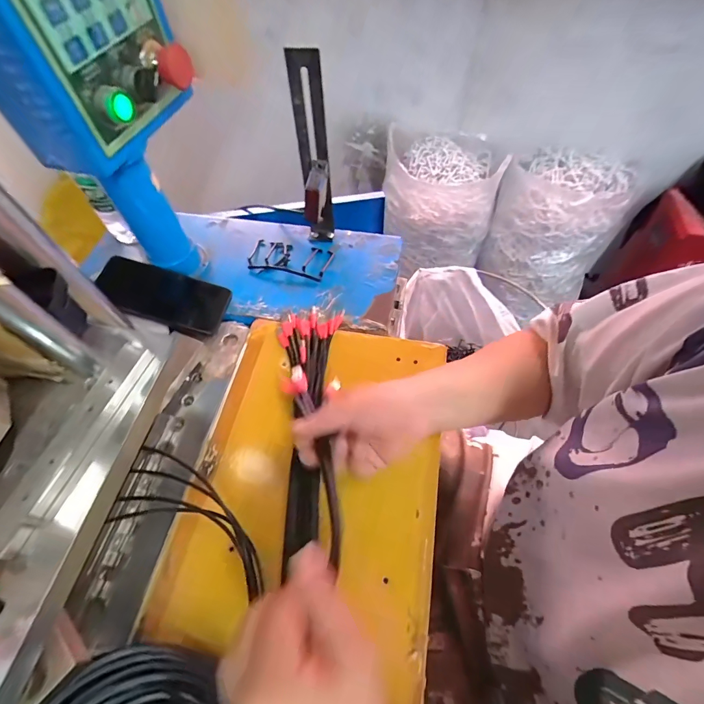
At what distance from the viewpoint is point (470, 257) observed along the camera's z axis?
3.864 ft

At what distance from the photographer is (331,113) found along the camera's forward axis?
1151mm

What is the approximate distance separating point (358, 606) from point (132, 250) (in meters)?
0.576

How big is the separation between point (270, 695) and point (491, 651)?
27.1 centimetres

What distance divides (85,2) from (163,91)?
0.265 ft

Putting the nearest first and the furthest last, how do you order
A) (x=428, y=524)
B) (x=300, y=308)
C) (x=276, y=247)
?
(x=428, y=524), (x=300, y=308), (x=276, y=247)

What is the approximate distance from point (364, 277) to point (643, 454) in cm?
37.6

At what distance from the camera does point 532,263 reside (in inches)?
42.31

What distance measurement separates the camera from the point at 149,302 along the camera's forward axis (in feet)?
1.840

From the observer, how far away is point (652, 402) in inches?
10.48

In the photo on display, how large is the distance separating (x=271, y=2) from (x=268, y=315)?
1.006m

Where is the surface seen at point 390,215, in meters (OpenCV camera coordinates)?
(0.121, -0.425, 1.153)

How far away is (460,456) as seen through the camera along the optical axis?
570 mm

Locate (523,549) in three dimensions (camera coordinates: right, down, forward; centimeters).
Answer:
(17.8, 20.5, 38.4)

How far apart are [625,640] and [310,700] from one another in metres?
0.219

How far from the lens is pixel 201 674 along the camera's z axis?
29.8 cm

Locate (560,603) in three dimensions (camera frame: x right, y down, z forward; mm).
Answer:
(184, 221, 326)

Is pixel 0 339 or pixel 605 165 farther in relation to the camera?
pixel 605 165

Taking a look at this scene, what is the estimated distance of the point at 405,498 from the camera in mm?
384

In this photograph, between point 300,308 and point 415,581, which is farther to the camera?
point 300,308

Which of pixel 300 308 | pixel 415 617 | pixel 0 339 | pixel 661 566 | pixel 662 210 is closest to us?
pixel 661 566

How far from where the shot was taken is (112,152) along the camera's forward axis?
0.356 m

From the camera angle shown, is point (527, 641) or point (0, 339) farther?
point (527, 641)
